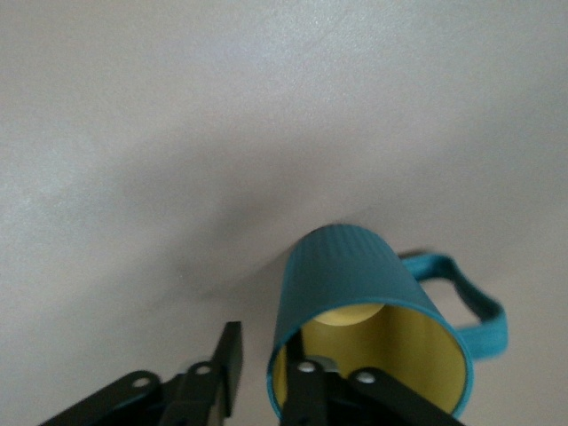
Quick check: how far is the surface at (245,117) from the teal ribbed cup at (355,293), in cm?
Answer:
11.5 centimetres
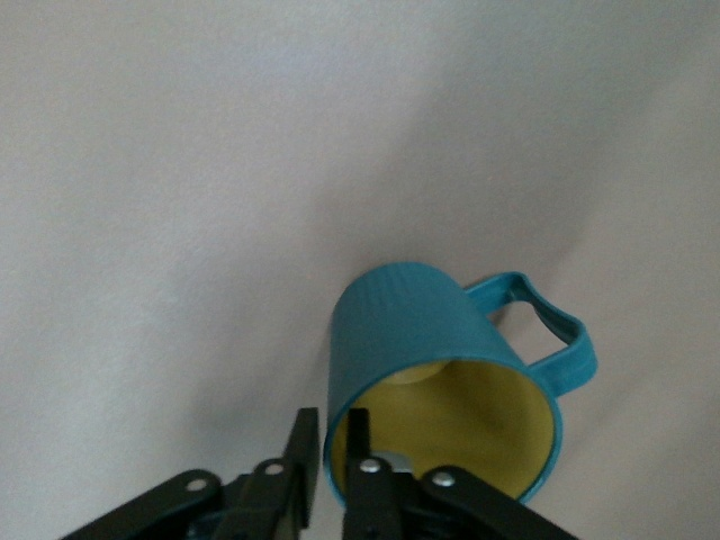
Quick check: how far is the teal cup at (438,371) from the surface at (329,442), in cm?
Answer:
10.6 centimetres
